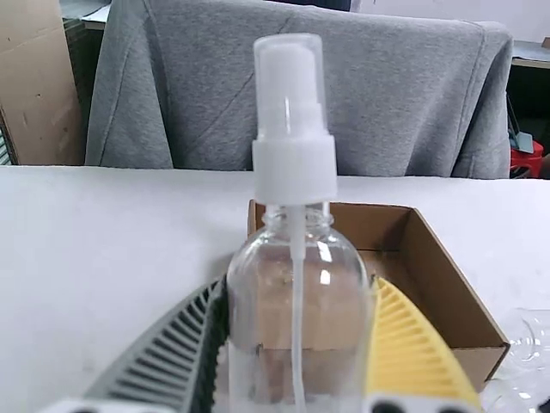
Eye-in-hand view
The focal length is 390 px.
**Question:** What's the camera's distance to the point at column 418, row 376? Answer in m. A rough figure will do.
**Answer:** 0.08 metres

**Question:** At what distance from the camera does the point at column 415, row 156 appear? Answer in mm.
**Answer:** 544 millimetres

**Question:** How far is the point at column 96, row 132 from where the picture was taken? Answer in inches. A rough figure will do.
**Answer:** 20 inches

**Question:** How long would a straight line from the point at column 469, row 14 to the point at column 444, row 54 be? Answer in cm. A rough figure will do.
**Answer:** 181 centimetres

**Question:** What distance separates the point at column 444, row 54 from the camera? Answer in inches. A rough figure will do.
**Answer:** 18 inches

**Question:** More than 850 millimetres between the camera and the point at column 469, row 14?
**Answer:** Yes

